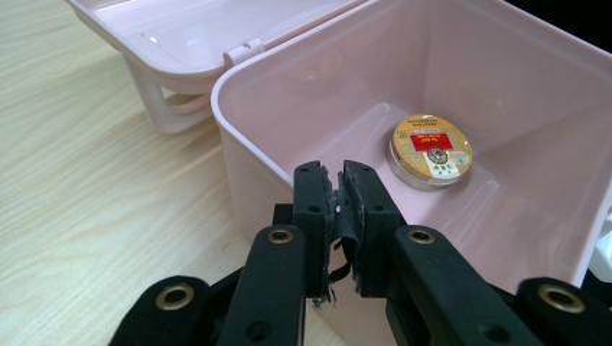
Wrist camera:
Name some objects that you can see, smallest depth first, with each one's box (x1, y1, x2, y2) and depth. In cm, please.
- pink plastic box: [69, 0, 612, 345], 22.4 cm
- round gold tin: [387, 114, 472, 190], 26.9 cm

